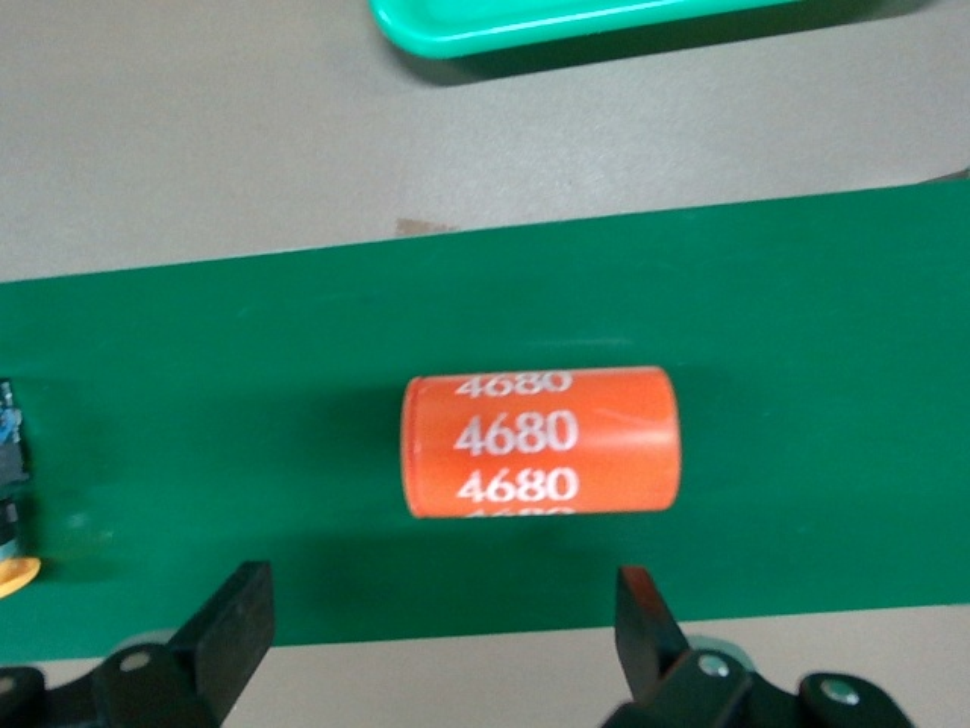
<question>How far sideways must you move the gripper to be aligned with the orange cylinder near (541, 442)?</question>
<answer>Right 2.6 cm.</answer>
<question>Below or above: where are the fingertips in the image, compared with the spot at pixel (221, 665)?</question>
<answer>Above.</answer>
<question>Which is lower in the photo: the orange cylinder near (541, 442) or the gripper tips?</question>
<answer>The gripper tips.</answer>
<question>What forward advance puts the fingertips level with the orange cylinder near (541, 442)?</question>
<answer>Roughly 0.6 cm.</answer>
